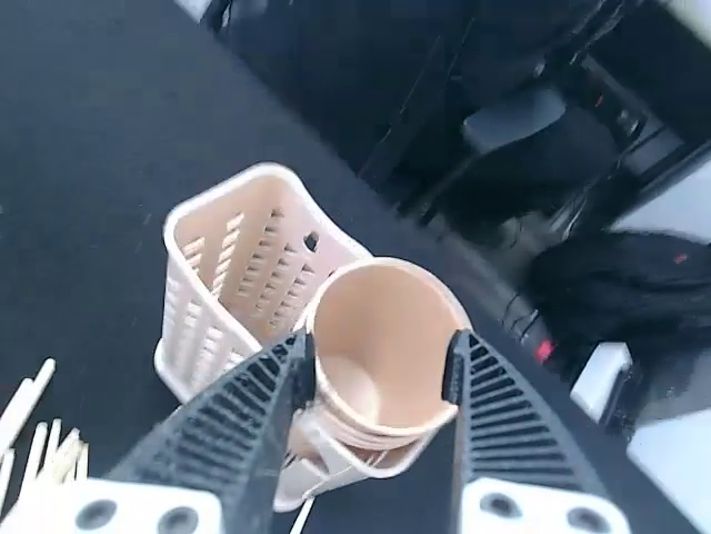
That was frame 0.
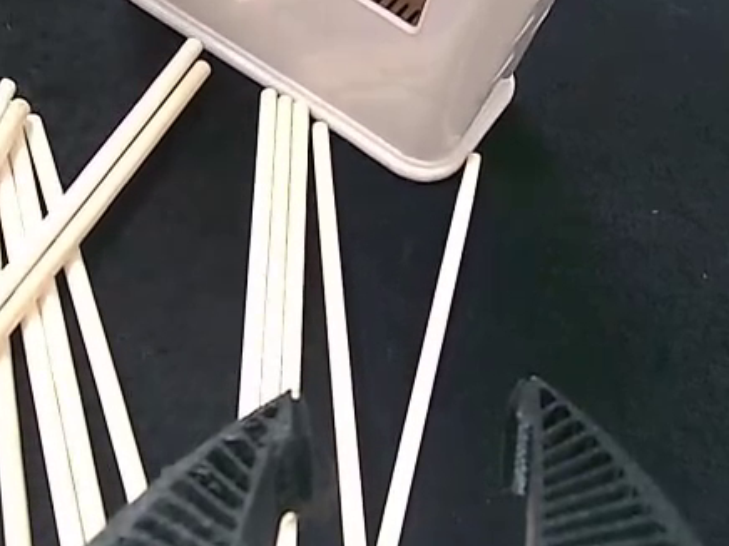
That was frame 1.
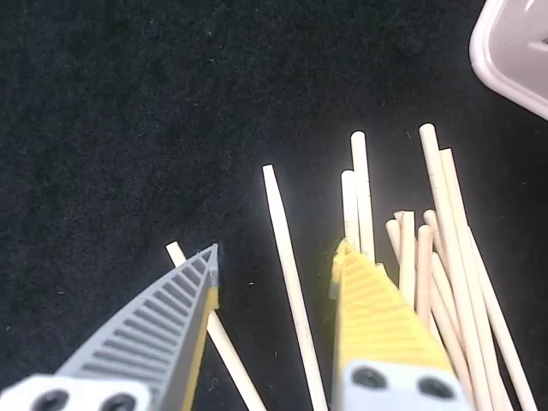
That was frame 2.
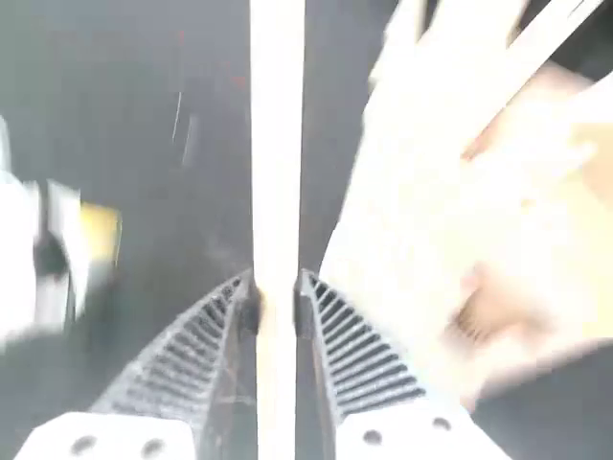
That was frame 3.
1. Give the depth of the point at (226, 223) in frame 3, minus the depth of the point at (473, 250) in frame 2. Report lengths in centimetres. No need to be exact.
19
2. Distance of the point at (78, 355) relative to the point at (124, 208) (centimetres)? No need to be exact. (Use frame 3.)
11
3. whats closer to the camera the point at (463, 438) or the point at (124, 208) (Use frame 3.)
point at (463, 438)
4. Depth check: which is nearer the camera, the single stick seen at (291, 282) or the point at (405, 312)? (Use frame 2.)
point at (405, 312)
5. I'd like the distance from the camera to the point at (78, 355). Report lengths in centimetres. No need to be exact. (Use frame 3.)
29
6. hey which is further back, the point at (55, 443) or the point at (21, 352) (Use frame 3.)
point at (21, 352)
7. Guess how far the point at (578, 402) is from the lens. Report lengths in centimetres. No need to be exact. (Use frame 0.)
44
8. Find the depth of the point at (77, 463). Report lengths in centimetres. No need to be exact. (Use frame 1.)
19
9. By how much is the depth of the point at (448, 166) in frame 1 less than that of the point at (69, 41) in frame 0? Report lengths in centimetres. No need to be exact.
19
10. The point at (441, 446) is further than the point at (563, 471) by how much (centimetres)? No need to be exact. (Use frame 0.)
29
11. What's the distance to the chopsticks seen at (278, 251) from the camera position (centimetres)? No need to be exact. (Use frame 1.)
23
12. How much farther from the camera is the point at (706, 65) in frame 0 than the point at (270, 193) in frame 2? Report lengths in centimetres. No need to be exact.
101
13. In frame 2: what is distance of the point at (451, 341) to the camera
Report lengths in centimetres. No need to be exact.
15
